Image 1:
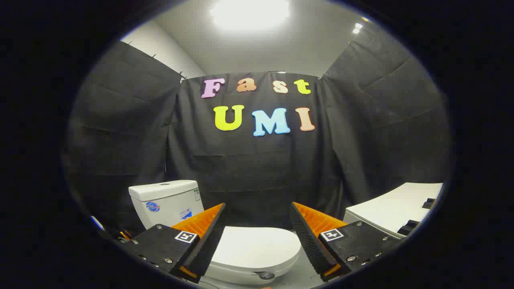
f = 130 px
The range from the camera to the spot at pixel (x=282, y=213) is 1085mm.
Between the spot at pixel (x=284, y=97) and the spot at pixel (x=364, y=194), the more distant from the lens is the spot at pixel (x=284, y=97).
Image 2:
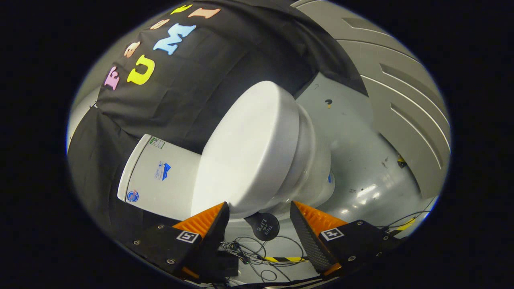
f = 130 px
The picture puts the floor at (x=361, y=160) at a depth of 369mm.
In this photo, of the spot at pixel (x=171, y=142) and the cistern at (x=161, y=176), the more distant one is the spot at pixel (x=171, y=142).
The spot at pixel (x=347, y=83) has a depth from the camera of 567mm.
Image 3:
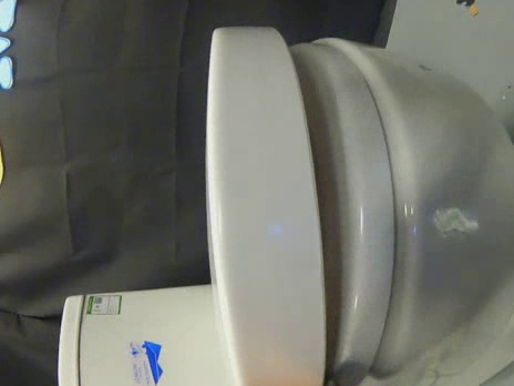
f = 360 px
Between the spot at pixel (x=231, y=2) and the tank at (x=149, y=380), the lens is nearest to the tank at (x=149, y=380).
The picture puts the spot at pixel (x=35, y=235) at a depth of 1032mm.
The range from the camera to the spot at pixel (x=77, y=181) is 996mm.
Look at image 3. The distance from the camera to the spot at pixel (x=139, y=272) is 1131mm.
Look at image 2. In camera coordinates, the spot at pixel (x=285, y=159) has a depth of 127mm.
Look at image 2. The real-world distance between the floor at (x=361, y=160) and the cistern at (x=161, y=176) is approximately 726mm.
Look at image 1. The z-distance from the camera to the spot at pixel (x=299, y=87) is 1434mm.
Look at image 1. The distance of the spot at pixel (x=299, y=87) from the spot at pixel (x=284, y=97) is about 309mm.
